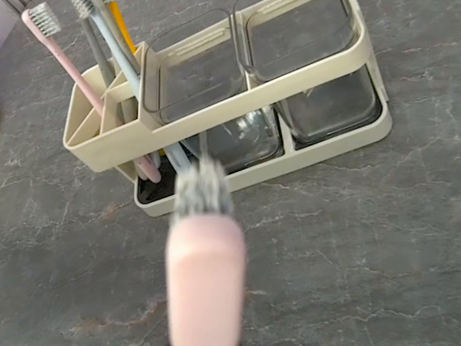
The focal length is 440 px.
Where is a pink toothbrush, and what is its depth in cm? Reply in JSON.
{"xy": [207, 253], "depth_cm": 6.5}
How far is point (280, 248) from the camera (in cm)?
32.7
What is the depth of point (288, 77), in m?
0.283
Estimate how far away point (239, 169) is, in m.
0.362
